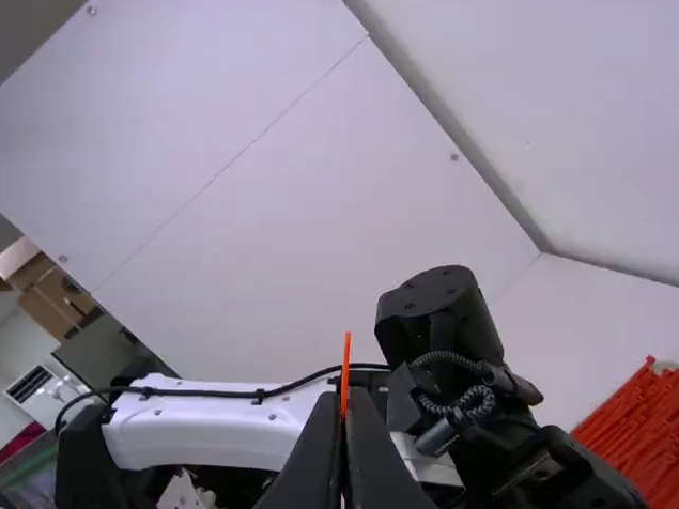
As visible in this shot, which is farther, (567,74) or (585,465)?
(567,74)

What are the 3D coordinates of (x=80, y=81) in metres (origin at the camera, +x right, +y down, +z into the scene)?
(-0.482, -0.322, 0.779)

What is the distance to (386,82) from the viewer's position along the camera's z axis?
2.780 feet

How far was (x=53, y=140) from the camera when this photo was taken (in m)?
0.79

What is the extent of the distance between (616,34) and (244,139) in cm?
61.8

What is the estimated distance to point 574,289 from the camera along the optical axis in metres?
0.78

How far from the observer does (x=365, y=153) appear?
33.94 inches

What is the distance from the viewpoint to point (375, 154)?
0.86 m

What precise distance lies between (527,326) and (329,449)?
2.660 ft

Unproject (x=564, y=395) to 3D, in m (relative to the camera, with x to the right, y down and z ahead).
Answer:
(0.331, 0.207, 0.610)

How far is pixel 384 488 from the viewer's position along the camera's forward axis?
5.6 cm

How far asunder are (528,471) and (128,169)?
83.7 centimetres

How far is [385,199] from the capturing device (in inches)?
34.66

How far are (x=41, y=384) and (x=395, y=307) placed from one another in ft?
9.78

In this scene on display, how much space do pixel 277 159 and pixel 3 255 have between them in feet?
8.42

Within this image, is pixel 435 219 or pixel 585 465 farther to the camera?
pixel 435 219

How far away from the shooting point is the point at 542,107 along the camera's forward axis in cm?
62.5

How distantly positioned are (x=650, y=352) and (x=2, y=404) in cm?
322.0

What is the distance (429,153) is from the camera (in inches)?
34.64

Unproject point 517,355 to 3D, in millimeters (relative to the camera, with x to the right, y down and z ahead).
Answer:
(320, 182, 749)

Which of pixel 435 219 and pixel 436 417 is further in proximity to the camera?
pixel 435 219

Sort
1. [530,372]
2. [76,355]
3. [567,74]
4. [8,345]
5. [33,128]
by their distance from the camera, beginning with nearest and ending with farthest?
[567,74]
[530,372]
[33,128]
[76,355]
[8,345]

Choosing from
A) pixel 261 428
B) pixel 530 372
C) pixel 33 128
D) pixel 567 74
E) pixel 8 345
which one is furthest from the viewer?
pixel 8 345
